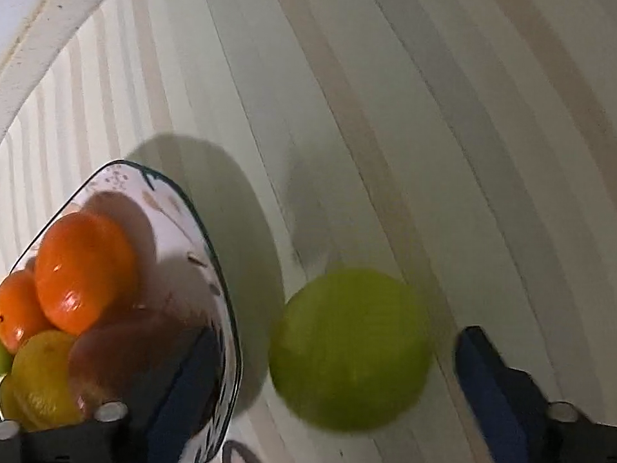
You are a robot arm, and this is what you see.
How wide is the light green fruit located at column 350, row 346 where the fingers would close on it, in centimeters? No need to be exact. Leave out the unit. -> 5
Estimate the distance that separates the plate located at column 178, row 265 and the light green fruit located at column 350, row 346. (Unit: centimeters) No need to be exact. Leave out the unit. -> 11
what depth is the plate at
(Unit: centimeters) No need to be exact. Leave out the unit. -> 18
